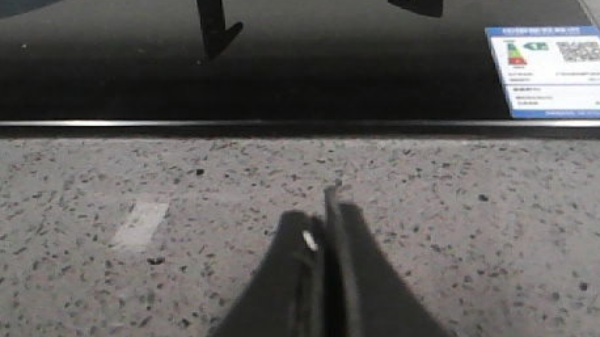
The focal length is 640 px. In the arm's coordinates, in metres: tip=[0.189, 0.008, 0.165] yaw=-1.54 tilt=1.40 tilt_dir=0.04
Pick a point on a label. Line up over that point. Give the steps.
Label: pixel (565, 74)
Going straight down, the gripper lands: below the picture
Error right in the picture ≈ 0.089 m
Error up in the picture ≈ 0.127 m
Picture right, in the arm's axes = (cos(yaw), sin(yaw)) = (cos(-1.54), sin(-1.54)) = (0.031, -1.000)
Picture up, in the arm's axes = (-sin(yaw), cos(yaw)) = (1.000, 0.031)
Move = error right * picture right + error up * picture up = 0.089 * (0.031, -1.000) + 0.127 * (1.000, 0.031) = (0.130, -0.085) m
Goal = tip + move = (0.189, 0.008) + (0.130, -0.085) = (0.319, -0.077) m
Length of the move = sqrt(0.130^2 + (-0.085)^2) = 0.155 m
Lined up before moving (within 0.02 m)? 0.155 >= 0.02, so no
